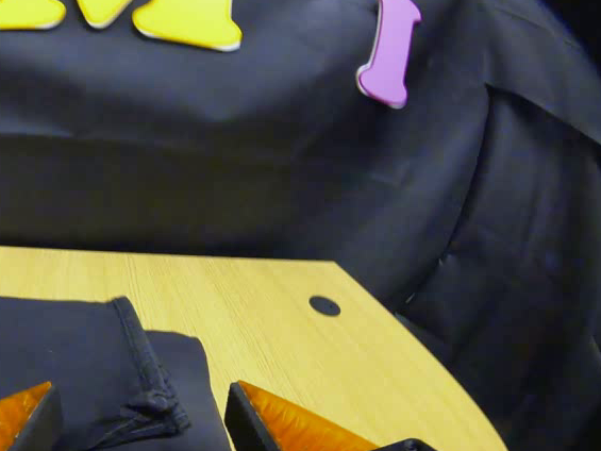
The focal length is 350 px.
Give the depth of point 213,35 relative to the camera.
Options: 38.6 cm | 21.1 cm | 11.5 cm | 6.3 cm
38.6 cm
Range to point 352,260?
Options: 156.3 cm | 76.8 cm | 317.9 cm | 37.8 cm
76.8 cm
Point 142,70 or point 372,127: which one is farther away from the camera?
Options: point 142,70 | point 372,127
point 372,127
